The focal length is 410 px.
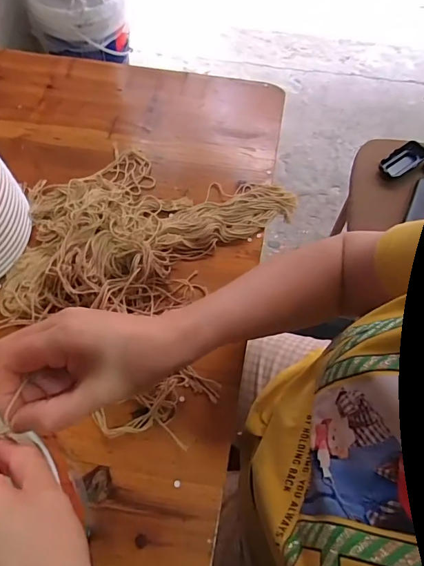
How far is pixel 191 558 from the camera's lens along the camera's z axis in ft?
1.162

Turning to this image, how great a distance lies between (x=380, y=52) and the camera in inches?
64.51

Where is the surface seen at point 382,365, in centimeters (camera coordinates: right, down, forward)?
(11.1, 5.3, 27.6)

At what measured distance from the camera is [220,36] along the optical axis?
1.645m

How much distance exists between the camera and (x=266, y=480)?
1.193 feet

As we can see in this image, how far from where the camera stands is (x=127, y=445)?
388mm

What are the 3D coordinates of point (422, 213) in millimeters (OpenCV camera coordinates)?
(384, -127, 764)

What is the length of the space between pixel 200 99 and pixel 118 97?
11.4cm

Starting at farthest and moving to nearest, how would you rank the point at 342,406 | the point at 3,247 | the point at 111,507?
the point at 3,247 → the point at 111,507 → the point at 342,406

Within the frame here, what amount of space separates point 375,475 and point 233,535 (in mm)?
302

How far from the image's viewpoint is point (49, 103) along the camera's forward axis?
56.5 centimetres

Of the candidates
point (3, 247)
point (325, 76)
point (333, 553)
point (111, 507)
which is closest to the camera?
point (333, 553)

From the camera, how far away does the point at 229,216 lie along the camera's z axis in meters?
0.478

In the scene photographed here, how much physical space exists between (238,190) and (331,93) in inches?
49.25

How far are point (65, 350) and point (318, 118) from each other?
1440 millimetres

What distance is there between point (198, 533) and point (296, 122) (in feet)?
4.520

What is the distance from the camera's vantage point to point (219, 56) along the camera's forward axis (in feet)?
5.293

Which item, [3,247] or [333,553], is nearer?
[333,553]

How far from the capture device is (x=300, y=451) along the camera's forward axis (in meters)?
0.359

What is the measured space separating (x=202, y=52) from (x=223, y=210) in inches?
55.92

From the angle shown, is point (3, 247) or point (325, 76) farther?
point (325, 76)

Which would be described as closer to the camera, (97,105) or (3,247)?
(3,247)

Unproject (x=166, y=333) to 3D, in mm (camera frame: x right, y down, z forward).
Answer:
(-32, 35, 291)
